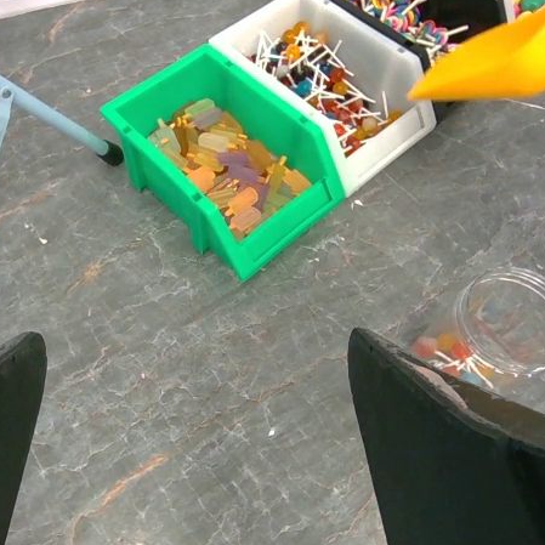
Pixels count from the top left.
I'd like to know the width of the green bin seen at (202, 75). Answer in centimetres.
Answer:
12.8 cm
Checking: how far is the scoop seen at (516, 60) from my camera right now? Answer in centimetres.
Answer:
31.5 cm
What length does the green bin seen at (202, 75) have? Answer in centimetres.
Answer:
18.3 cm
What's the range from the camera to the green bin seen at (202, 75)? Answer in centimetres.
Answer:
47.2 cm
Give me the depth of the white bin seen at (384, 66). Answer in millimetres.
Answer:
470 mm
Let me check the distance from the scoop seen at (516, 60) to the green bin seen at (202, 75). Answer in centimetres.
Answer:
25.2 cm
